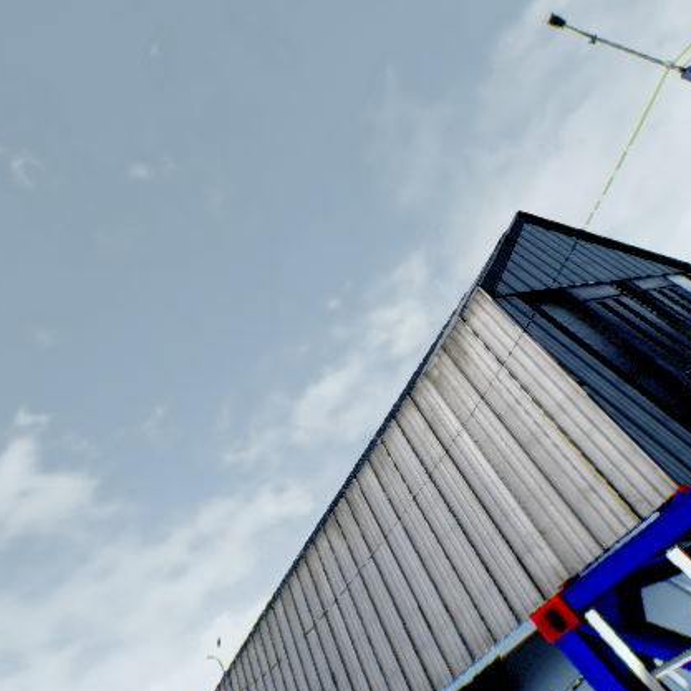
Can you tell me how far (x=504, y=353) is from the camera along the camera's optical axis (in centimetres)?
1924

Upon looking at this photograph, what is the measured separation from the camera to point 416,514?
899 inches

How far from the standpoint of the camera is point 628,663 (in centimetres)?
243

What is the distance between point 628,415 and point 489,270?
25.0ft

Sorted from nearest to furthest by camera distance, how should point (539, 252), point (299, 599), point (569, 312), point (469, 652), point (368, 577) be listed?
point (469, 652), point (569, 312), point (368, 577), point (539, 252), point (299, 599)

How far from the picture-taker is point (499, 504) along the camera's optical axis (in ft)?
63.5

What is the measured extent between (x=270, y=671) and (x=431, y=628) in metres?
16.5

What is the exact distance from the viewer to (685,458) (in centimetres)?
1689

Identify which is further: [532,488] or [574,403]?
[532,488]

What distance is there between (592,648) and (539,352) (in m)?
16.4

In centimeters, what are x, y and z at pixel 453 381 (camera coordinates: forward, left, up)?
(2122, -404, -133)

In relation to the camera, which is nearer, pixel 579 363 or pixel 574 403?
pixel 574 403

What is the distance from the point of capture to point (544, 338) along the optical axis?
1959 centimetres

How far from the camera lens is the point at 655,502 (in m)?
15.2

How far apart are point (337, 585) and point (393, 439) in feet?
29.7

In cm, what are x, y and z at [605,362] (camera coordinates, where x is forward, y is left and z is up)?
(1961, -886, -49)

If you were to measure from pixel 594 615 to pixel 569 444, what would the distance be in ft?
51.6

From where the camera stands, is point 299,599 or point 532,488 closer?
point 532,488

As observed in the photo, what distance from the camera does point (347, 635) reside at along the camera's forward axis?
88.1 ft

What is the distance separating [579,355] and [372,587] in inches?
549

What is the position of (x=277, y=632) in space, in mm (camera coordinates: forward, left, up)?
(32954, 4284, -17292)

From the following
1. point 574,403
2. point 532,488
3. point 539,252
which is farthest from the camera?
point 539,252

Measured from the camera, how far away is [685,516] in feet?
7.27
